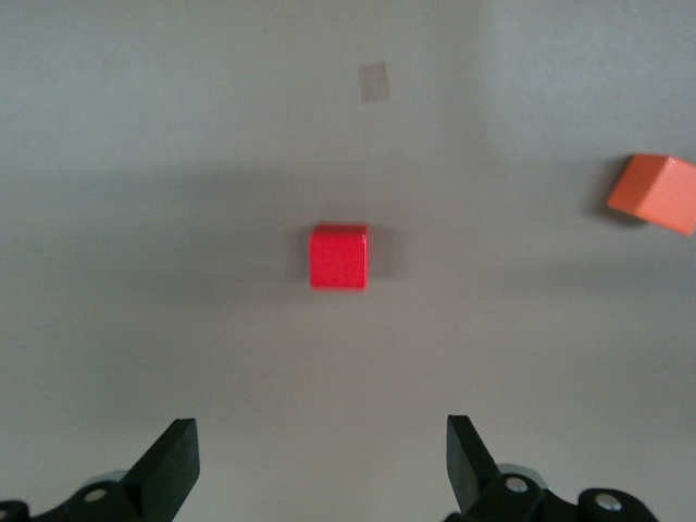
How far left or right should I steer the arm to line up with the orange cube in mm? No need to be exact.
right: 249 millimeters
What's the approach-axis offset to the orange cube from the fingertips in mm? No need to be exact.
176 millimeters
Camera frame question: should the TCP go up or down to point at the red block?
up
Along the gripper's pointing direction, how far is the fingertip plane from the red block in mm? No need to be exact.
201 millimeters
